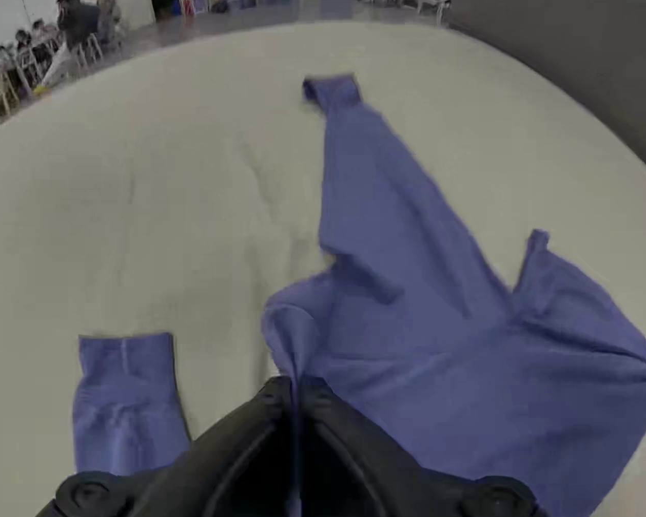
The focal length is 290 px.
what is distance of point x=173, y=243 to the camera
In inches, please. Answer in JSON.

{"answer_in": 9.8}

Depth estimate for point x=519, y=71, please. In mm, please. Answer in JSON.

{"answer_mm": 655}

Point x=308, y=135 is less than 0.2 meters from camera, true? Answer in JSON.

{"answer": false}

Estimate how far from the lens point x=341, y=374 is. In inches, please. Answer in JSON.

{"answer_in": 6.9}

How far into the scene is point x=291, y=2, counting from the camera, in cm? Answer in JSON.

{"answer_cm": 420.6}

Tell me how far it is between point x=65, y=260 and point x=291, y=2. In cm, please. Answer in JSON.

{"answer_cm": 637.6}

